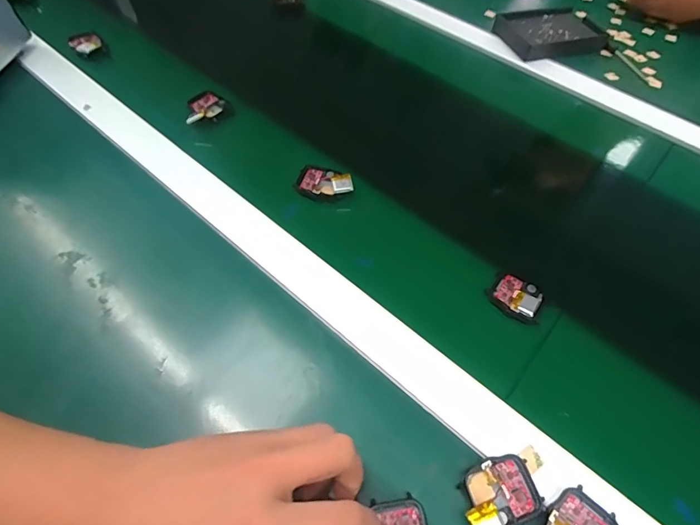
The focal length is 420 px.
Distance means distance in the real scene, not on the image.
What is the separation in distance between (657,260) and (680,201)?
5.60 inches

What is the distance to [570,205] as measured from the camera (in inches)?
41.02

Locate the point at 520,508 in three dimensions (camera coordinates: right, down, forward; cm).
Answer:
(10.7, 15.3, 26.0)

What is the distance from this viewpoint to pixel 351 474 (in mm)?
243

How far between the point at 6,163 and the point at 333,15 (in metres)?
0.617

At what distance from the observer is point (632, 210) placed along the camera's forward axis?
96.9 centimetres

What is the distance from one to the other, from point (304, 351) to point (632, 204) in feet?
2.872

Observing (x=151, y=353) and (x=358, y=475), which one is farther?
(x=151, y=353)

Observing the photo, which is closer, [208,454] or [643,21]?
[208,454]

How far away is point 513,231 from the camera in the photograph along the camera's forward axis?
1096 mm

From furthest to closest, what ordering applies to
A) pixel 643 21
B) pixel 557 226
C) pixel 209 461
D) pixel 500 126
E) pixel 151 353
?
pixel 557 226 > pixel 500 126 > pixel 643 21 > pixel 151 353 > pixel 209 461

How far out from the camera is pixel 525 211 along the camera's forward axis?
107.0cm

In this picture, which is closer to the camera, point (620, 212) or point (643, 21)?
point (643, 21)

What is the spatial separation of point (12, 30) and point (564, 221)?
1.102 meters

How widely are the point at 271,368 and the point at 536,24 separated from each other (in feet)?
2.946

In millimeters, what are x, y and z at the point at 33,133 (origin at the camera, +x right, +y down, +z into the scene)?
(-393, -161, 540)

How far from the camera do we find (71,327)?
35.0 centimetres

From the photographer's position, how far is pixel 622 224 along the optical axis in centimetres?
98.4

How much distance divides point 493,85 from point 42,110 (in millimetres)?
832

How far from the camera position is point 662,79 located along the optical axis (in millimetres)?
535

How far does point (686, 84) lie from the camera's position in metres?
0.542

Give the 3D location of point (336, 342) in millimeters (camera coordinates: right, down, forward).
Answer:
(-31, 202, 1073)

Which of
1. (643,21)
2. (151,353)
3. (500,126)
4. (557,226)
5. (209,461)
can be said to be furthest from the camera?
(557,226)
